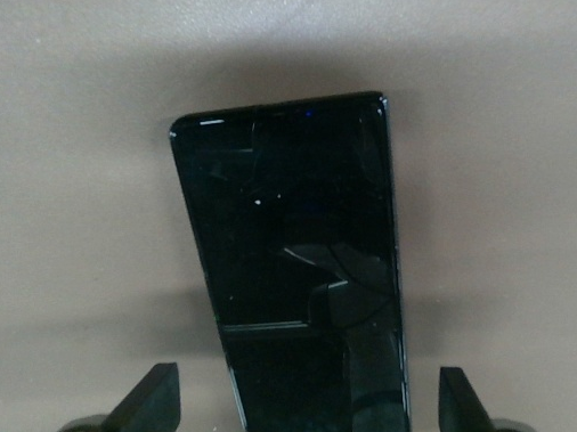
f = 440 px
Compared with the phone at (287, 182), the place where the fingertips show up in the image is lower.
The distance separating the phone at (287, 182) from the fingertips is 3 inches.
